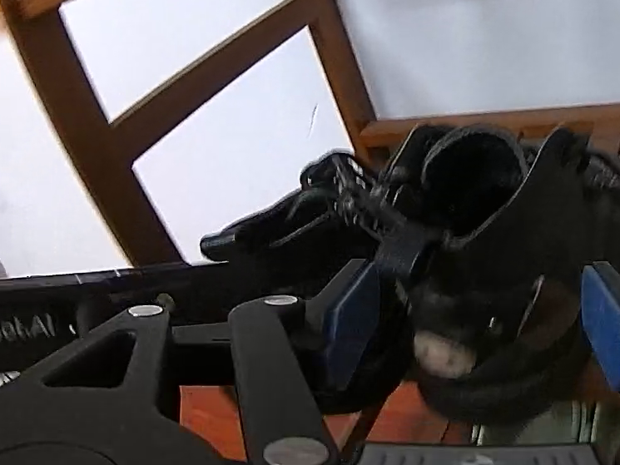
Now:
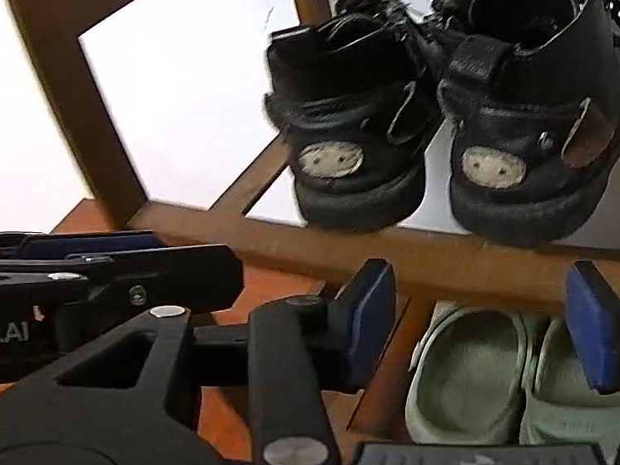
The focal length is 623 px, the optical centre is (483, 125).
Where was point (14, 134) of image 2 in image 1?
[79, 226]
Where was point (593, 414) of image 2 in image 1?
out of view
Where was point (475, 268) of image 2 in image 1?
hidden
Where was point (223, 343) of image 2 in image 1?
on the gripper
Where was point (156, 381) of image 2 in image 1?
on the gripper
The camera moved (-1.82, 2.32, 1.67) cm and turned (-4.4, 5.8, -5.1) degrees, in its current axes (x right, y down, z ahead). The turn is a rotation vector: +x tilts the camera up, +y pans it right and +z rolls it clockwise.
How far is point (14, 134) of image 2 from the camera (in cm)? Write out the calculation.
In image 1: (79, 226)
Lens distortion: too large to triangulate
Depth by eye ≈ 72.5 cm
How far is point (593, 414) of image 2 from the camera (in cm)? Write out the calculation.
In image 1: out of view, so can't triangulate
Depth by eye ≈ 32.0 cm
